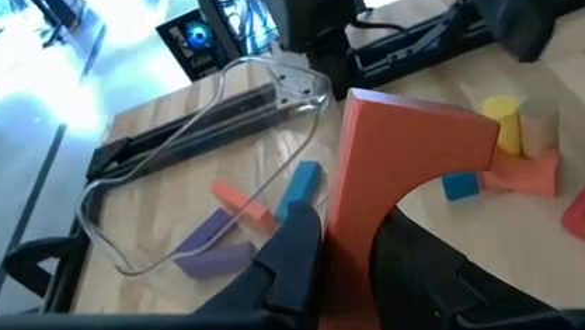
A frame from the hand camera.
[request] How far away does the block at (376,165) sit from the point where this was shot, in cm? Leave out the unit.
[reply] 9.0
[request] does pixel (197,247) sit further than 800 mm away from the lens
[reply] Nope.
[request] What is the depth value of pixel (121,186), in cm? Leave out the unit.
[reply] 64.3
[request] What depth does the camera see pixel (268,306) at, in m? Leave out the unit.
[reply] 0.061
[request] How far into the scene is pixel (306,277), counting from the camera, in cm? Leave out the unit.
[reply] 6.9
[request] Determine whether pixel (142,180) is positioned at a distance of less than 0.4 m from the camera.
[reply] Nope.
